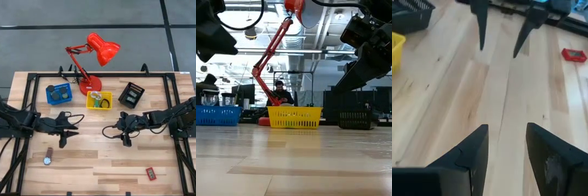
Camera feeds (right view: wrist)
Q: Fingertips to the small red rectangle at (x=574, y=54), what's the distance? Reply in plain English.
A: The separation between the fingertips and the small red rectangle at (x=574, y=54) measures 0.438 m.
